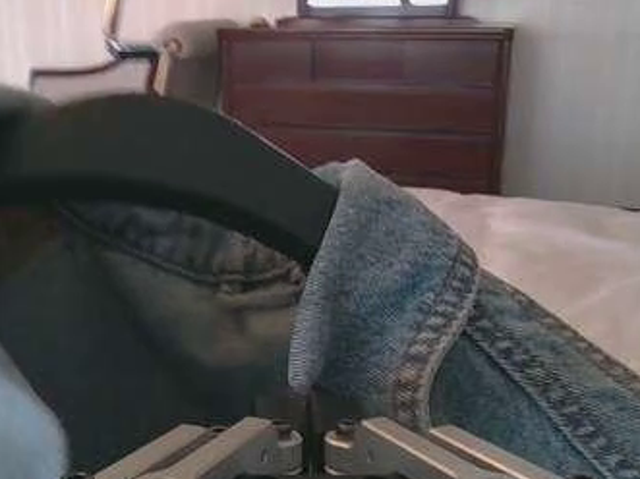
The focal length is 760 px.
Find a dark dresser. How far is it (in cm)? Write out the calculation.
Pixel: (405, 95)
Edges: (222, 84), (505, 109)
Apparent size = sqrt((505 - 222)^2 + (109 - 84)^2) = 284 px
Actual size ≈ 114.1 cm
Depth = focal length * actual size / apparent size = 760 * 114.1 / 284 = 305.3 cm
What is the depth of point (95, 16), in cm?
376.1
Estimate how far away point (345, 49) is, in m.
2.986
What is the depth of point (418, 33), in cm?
288.9
